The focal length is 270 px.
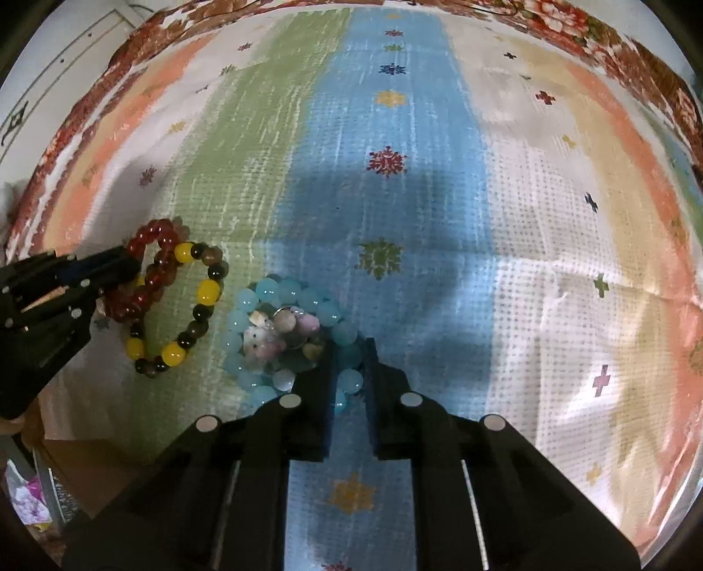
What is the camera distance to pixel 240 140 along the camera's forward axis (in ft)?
0.530

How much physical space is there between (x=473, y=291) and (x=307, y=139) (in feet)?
0.441

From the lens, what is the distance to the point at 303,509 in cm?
9.6

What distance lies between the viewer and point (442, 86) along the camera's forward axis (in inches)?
6.41

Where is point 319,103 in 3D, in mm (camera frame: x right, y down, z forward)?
(-23, -132, 164)

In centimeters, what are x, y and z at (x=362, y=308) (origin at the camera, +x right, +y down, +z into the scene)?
(0.5, 1.1, 12.2)

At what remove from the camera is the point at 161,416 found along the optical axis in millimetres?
115

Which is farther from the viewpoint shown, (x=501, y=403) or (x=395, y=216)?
(x=395, y=216)

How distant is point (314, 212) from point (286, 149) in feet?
0.182

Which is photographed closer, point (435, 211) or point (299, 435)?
point (299, 435)

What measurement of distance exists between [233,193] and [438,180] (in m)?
0.121

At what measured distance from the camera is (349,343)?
118 mm

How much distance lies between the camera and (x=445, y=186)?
0.135 metres

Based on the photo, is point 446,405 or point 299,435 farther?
point 446,405

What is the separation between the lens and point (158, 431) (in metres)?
0.112

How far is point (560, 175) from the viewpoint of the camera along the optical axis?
0.131 meters

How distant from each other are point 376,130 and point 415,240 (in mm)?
81

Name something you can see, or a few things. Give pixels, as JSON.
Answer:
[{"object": "light-blue bead bracelet", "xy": [281, 308]}]
